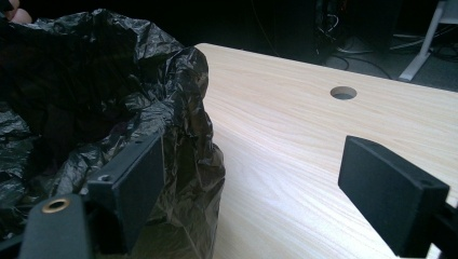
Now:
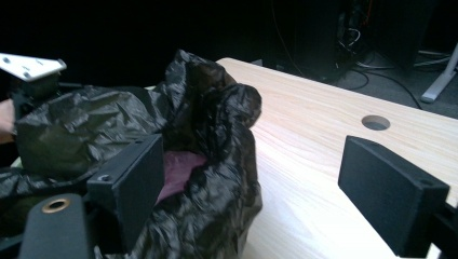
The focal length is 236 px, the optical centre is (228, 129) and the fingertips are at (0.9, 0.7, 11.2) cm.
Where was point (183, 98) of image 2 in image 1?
[138, 58]
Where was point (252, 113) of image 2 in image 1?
[200, 73]
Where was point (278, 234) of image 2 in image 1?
[246, 199]
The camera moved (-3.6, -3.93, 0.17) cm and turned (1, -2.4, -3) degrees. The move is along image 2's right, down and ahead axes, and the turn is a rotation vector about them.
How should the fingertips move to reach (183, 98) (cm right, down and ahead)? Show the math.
In image 1: (138, 58)
Lens distortion: small
Corrected for the turn = (138, 58) rotated by (-1, 2.4, 3) degrees = (153, 59)
Disparity in y = 59 - 98 = -39 px
Pixels from centre = 59 - 129 = -70 px
Depth = (focal length × move down - pixels from centre × move ahead) / disparity = (236 × (-3.93) - (-70) × 0.17) / (-39) = (-927.48 - (-11.9)) / (-39) = -915.58 / (-39) = 23.5 cm
Right of the camera = (x - centre x) × depth / focal length = (183 - 228) × 23.5 / 236 = -4.5 cm
Down from the camera = (y - centre y) × depth / focal length = (98 - 129) × 23.5 / 236 = -3.1 cm
From the fingertips = (right, down, depth) - fingertips = (-4.5, -3.1, 23.5) - (0.9, 0.7, 11.2) = (-5.4, -3.8, 12.3) cm
Between the fingers? no
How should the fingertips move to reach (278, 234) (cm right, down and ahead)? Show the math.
In image 1: (246, 199)
Lens distortion: small
Corrected for the turn = (246, 199) rotated by (-1, 2.4, 3) degrees = (252, 205)
Disparity in y = 205 - 234 = -29 px
Pixels from centre = 205 - 129 = 76 px
Depth = (focal length × move down - pixels from centre × move ahead) / disparity = (236 × (-3.93) - 76 × 0.17) / (-29) = (-927.48 - 12.92) / (-29) = -940.4 / (-29) = 32.4 cm
Right of the camera ≈ 6.9 cm
Down from the camera ≈ 14.6 cm
From the fingertips = (right, down, depth) - fingertips = (6.9, 14.6, 32.4) - (0.9, 0.7, 11.2) = (6.0, 13.9, 21.2) cm
Between the fingers? no
